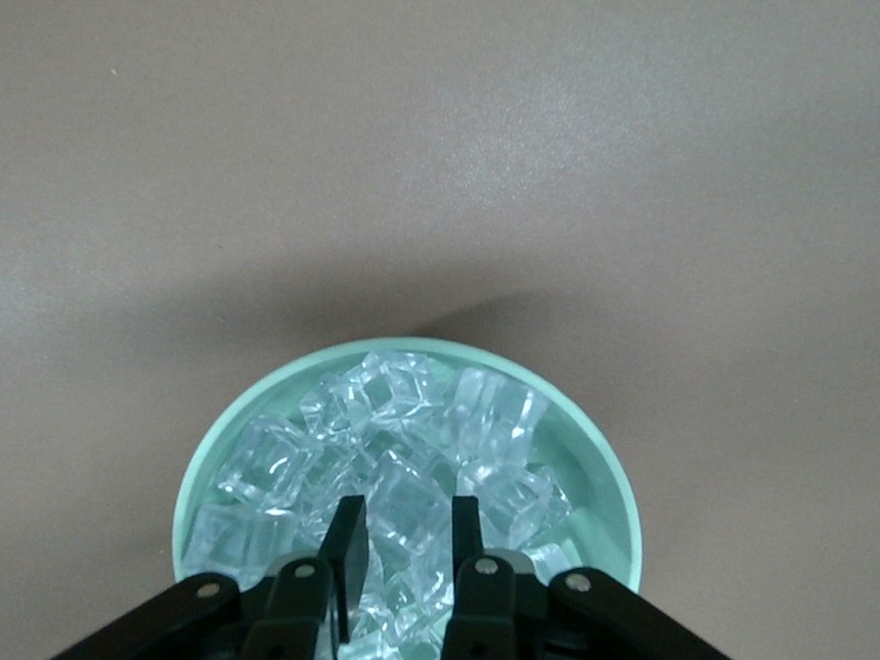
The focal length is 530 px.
Where's the ice at (264, 473) relative to the claw, left or right?
left
Where's the green bowl at (600, 536) relative to the claw, left or right?
right
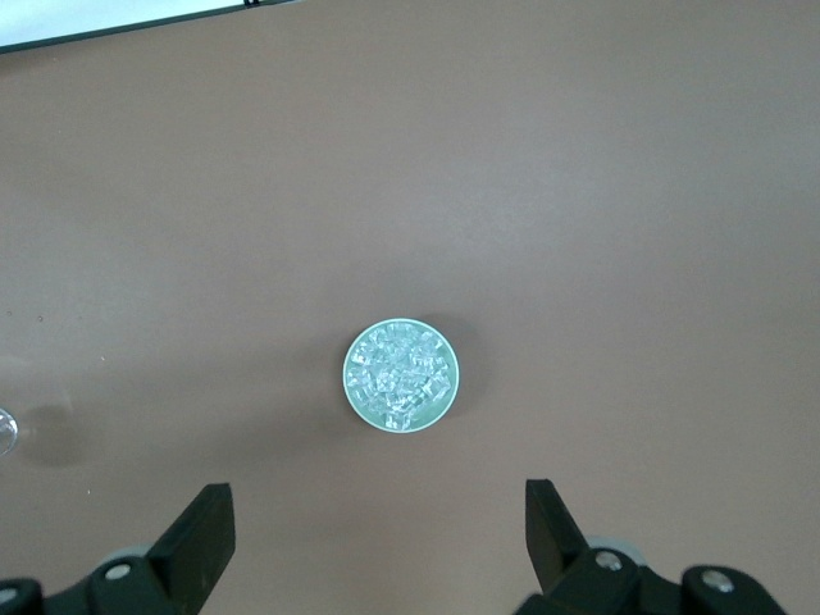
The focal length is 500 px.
Where's the small green bowl at (433, 410) relative to the claw, left or right?
right
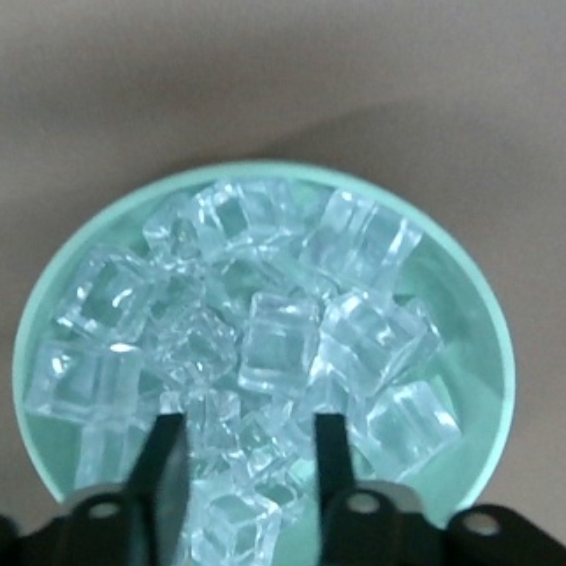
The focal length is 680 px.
Where's the green bowl at (478, 375) relative to the claw, left or right?
right
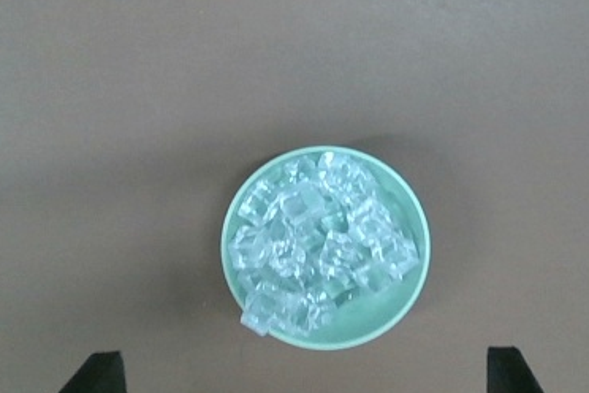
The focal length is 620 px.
Where's the small green bowl at (366, 317) relative to the claw, left or right?
right
